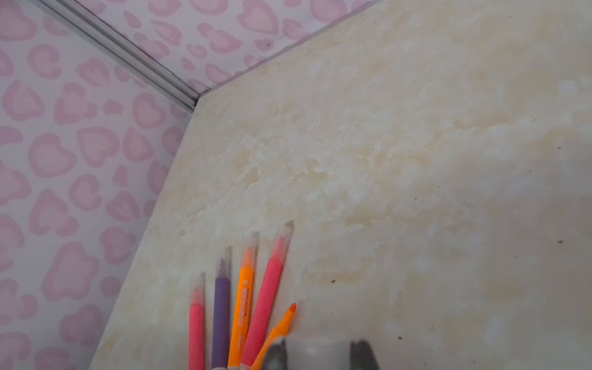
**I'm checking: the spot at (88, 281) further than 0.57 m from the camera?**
Yes.

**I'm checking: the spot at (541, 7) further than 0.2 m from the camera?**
Yes.

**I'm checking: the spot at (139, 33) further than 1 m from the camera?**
No.

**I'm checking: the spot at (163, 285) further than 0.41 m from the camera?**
Yes.

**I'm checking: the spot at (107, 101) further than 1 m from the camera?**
No.

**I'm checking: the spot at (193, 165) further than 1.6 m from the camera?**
No.

